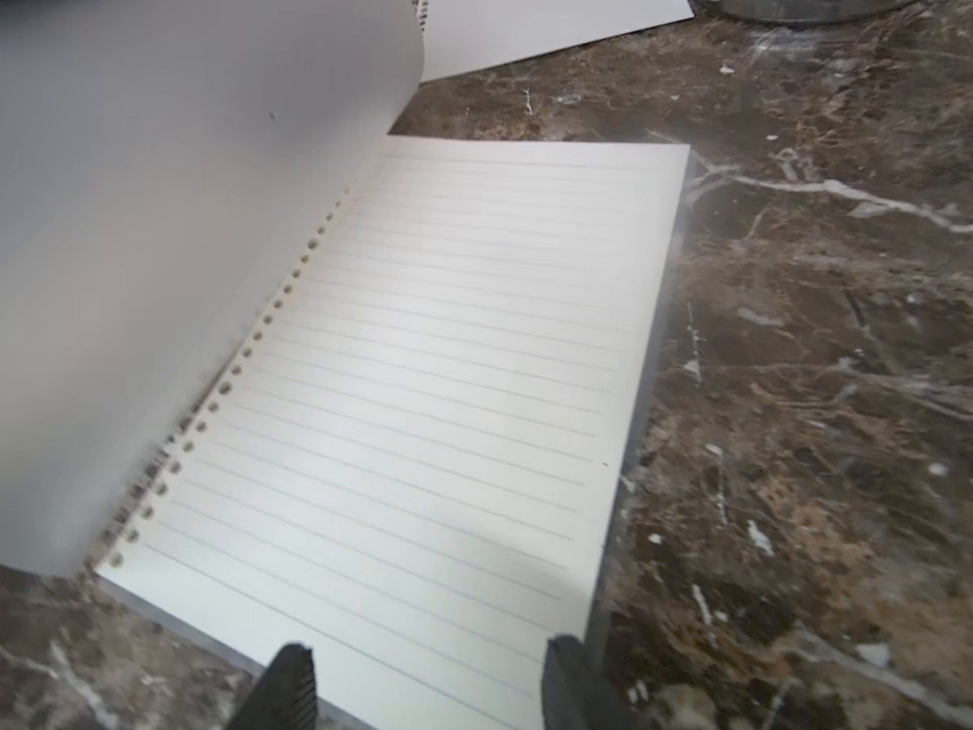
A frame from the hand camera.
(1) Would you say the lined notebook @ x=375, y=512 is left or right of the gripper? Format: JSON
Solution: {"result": "left"}
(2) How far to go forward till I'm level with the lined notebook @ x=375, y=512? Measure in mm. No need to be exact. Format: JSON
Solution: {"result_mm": 90}
